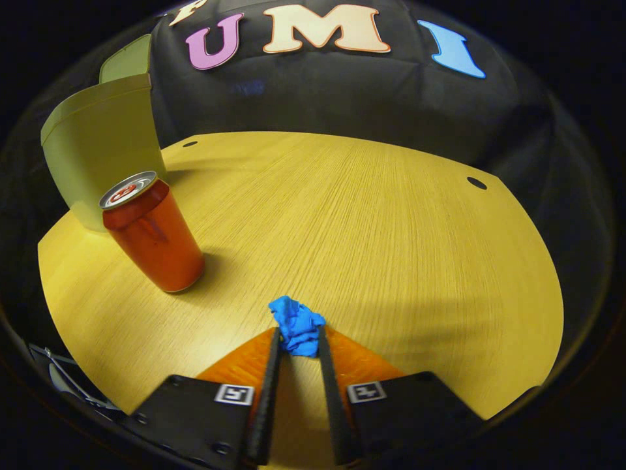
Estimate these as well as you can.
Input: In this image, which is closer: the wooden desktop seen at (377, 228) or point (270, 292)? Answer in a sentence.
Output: In the comparison between the wooden desktop seen at (377, 228) and point (270, 292), the closer to the camera is point (270, 292).
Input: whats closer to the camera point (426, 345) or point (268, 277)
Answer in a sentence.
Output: In the depth comparison of point (426, 345) and point (268, 277), the closer one is point (426, 345).
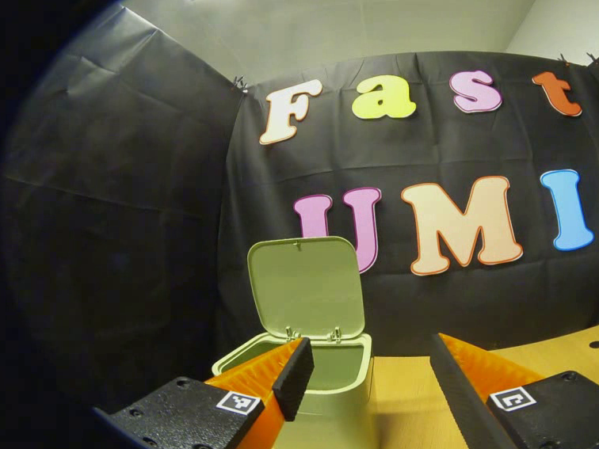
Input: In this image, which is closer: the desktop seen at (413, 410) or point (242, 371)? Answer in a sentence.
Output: In the comparison between the desktop seen at (413, 410) and point (242, 371), the closer to the camera is point (242, 371).
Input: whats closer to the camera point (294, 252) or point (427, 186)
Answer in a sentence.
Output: In the depth comparison of point (294, 252) and point (427, 186), the closer one is point (294, 252).
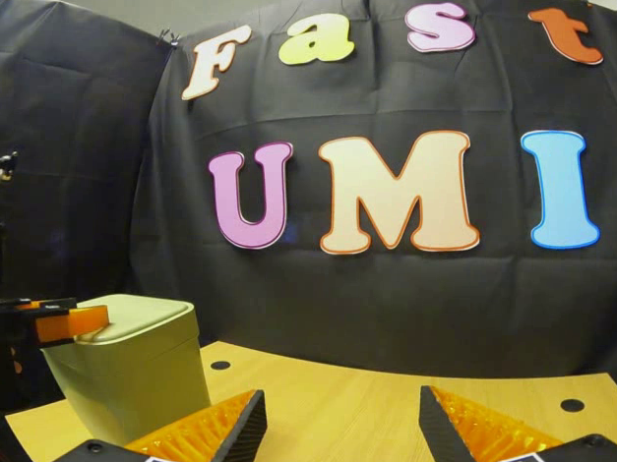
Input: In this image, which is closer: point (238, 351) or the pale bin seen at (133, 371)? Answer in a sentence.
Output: In the comparison between point (238, 351) and the pale bin seen at (133, 371), the closer to the camera is the pale bin seen at (133, 371).
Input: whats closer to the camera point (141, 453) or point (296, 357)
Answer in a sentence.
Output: In the depth comparison of point (141, 453) and point (296, 357), the closer one is point (141, 453).
